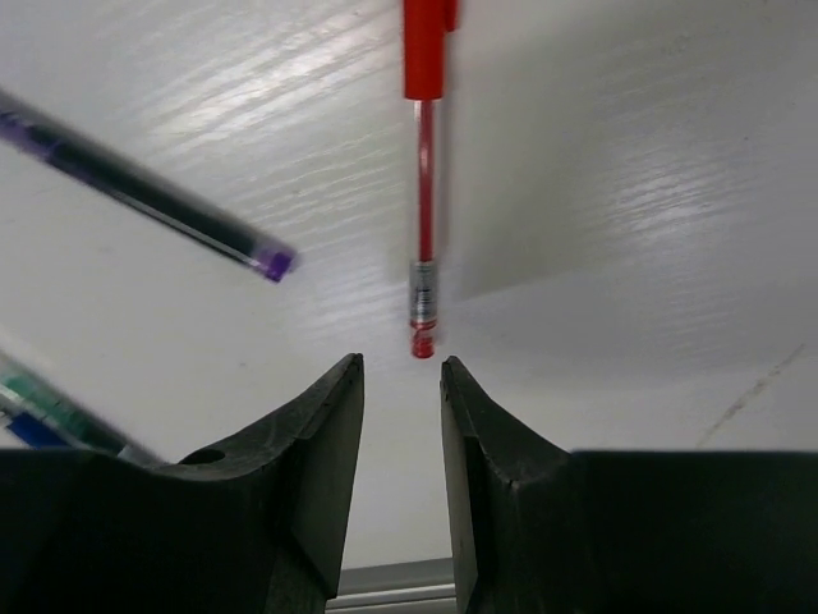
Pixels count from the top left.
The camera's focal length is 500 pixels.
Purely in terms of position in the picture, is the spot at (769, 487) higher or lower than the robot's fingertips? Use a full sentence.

In the picture, the spot at (769, 487) appears lower than the robot's fingertips.

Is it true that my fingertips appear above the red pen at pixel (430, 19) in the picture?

No.

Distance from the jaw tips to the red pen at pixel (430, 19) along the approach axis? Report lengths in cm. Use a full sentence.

Depth-wise, along the approach, the red pen at pixel (430, 19) lies in front of the fingers by 4.7 cm.

